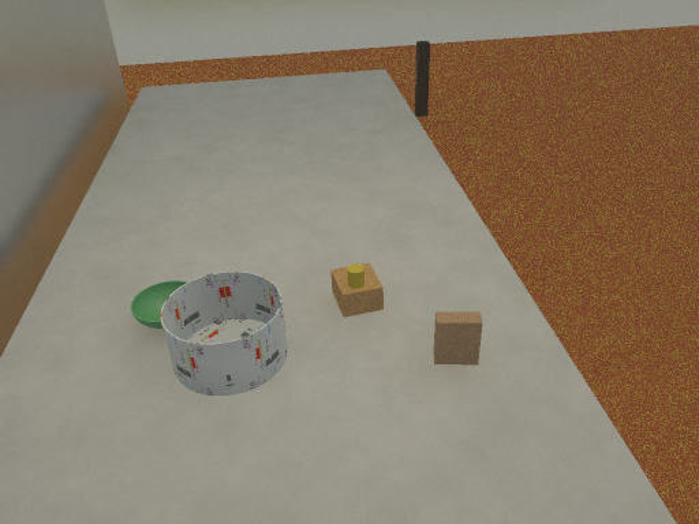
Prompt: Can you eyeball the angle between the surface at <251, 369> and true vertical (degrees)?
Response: 0 degrees.

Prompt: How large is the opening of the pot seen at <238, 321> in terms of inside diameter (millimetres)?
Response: 136 millimeters.

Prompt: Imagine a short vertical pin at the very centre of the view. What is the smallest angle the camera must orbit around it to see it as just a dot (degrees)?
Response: 57 degrees.

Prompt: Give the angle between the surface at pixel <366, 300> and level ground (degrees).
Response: 90 degrees.

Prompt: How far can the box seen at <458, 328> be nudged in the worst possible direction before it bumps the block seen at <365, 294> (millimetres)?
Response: 106 millimeters.

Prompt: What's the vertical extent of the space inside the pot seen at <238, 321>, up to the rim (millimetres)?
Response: 76 millimeters.

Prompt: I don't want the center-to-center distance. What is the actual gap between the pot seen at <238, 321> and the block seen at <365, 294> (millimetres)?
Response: 84 millimeters.

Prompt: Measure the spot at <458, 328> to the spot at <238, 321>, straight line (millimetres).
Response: 294 millimeters.

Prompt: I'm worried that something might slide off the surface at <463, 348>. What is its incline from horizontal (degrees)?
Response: 90 degrees.

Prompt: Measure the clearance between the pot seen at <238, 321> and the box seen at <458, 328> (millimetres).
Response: 180 millimeters.

